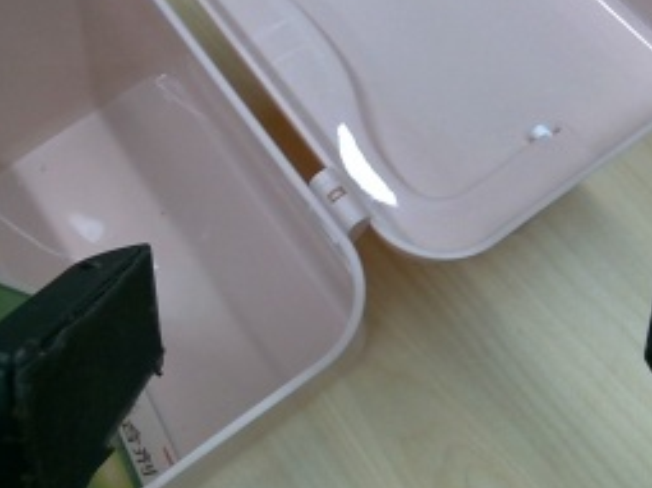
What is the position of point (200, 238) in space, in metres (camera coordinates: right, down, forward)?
(-0.066, -0.003, 0.298)

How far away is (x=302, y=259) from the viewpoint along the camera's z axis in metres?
0.29

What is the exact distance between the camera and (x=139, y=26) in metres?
0.29

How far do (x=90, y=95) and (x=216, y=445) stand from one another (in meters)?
0.24

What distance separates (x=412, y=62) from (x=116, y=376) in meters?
0.17

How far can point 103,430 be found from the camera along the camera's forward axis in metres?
0.08

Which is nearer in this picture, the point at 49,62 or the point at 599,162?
the point at 599,162

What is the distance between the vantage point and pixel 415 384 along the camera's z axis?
0.27 meters

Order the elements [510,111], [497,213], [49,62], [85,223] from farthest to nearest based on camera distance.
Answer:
[85,223] > [49,62] > [510,111] > [497,213]

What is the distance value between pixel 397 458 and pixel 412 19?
7.70 inches

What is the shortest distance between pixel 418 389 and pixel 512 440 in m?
0.05

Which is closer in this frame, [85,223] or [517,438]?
[517,438]

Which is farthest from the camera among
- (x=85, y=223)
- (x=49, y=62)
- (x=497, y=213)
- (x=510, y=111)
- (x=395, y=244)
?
(x=85, y=223)

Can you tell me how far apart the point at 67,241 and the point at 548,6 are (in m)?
0.26

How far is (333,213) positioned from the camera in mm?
160

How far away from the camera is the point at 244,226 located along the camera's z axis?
0.976 feet

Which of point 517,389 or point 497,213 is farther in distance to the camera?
point 517,389

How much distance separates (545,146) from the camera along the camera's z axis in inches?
7.55

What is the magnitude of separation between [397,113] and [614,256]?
0.488ft

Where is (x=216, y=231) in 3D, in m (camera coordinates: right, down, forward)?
(-0.058, -0.007, 0.298)

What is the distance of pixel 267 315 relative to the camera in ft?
0.93

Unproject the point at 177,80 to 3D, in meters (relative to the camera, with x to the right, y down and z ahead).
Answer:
(-0.086, -0.095, 0.325)

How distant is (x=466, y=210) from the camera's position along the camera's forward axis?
0.603ft
